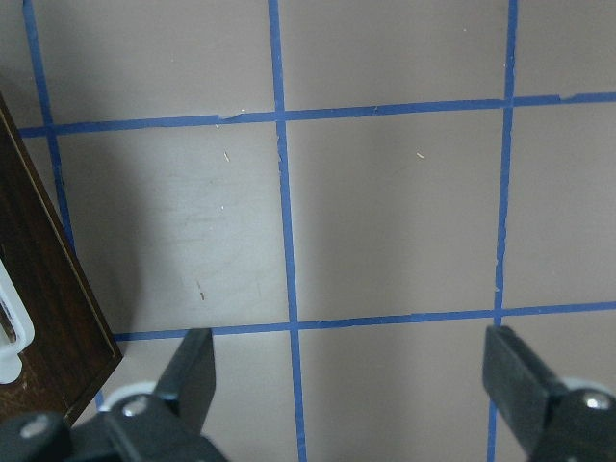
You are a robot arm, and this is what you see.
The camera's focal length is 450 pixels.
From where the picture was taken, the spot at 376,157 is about 47.5 cm away.
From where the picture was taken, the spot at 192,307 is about 51.2 cm away.
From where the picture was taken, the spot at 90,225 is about 48.4 cm away.
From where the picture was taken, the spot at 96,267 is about 49.5 cm away.
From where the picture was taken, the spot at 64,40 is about 43.9 cm away.
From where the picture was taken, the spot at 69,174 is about 47.0 cm away.
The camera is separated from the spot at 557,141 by 47.6 cm.
